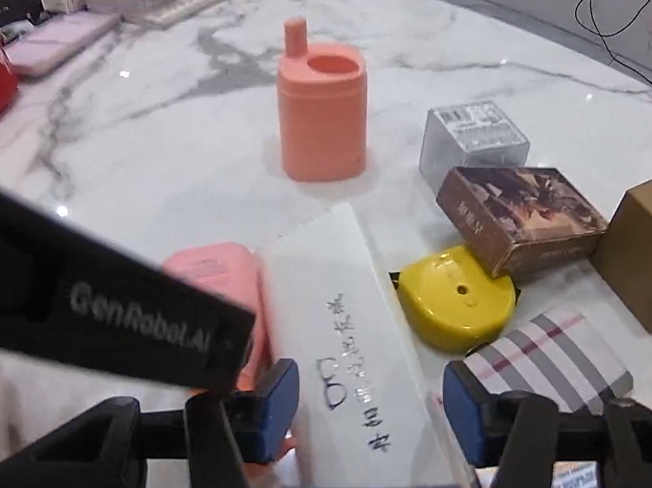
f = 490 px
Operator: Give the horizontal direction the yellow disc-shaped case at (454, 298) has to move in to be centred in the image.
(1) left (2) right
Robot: 1
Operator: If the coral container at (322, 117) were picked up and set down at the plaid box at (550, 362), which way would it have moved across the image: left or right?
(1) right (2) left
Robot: 1
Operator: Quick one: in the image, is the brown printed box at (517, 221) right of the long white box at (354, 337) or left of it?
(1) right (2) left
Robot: 1
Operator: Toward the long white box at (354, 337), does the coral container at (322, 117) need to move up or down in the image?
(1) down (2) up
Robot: 1
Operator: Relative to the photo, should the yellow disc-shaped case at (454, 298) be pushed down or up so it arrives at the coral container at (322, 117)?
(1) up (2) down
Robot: 1
